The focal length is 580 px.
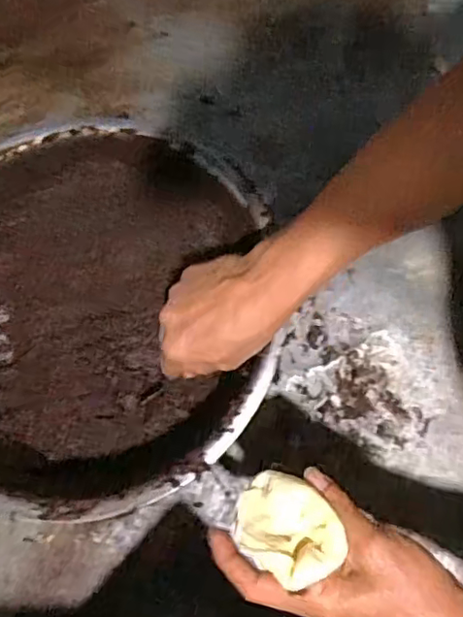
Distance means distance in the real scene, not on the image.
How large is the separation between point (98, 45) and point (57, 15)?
77 mm

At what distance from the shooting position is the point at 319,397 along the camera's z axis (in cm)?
61.0

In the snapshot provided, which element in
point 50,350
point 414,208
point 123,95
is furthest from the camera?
point 123,95

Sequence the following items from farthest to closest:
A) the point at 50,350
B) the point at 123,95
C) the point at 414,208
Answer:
the point at 123,95
the point at 50,350
the point at 414,208

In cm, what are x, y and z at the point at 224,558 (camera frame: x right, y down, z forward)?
(-0.3, 16.4, 40.0)

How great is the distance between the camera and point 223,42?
2.256ft

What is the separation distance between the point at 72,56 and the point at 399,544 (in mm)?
641

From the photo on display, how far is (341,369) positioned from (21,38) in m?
0.568

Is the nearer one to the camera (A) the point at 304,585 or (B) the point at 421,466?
(A) the point at 304,585

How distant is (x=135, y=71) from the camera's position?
68.3 centimetres

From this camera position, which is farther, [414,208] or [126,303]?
[126,303]

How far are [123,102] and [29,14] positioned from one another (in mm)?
180

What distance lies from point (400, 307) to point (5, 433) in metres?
0.418

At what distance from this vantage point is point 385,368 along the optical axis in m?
0.608

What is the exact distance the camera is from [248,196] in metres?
0.520

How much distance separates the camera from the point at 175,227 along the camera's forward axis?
0.575 meters

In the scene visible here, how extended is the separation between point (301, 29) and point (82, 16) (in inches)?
10.79

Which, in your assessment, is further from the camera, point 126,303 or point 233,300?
point 126,303

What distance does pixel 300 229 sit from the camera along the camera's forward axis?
0.407 m

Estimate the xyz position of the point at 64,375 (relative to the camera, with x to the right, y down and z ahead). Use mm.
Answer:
(-160, 64, 579)

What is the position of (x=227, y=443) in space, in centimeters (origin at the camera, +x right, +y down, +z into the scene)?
(-0.2, 10.8, 47.8)

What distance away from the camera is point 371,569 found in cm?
37.0

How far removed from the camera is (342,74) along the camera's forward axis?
0.685 m
